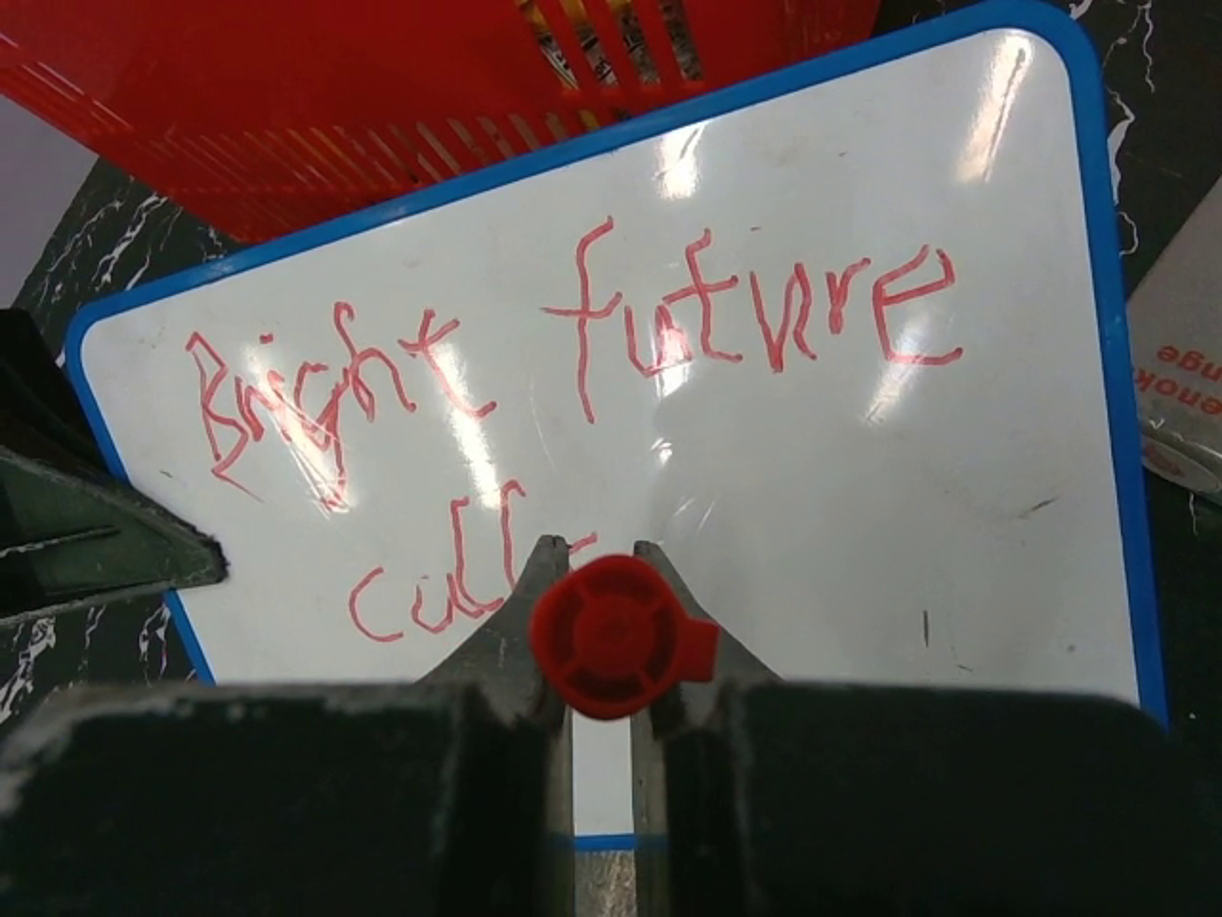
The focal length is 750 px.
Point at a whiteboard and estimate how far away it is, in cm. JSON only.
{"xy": [787, 329], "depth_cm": 18.8}
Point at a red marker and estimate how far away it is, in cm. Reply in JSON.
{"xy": [613, 635], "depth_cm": 7.5}
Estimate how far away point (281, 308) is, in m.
0.225
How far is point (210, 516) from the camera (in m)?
0.253
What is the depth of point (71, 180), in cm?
65.1
